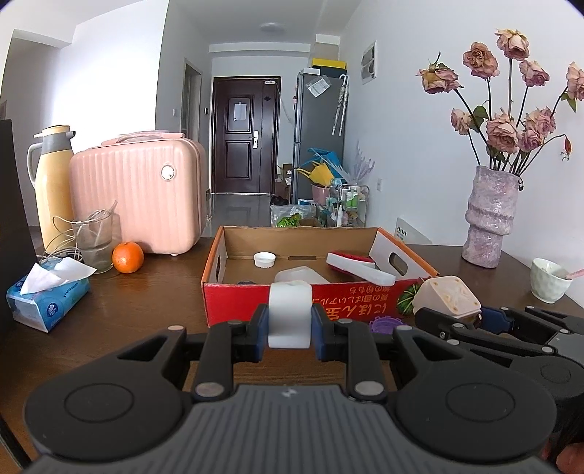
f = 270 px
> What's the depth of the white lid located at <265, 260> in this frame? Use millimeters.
Roughly 513 mm from the viewpoint.
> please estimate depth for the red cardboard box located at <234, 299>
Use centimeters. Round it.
Roughly 32 cm.
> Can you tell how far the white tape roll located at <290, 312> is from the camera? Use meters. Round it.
0.14 m.
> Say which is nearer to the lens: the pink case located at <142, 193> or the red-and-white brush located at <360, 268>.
Closer: the red-and-white brush
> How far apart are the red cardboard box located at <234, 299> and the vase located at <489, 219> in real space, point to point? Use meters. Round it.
Straight line: 0.58 m.
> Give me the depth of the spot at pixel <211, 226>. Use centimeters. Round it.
Around 316 cm.
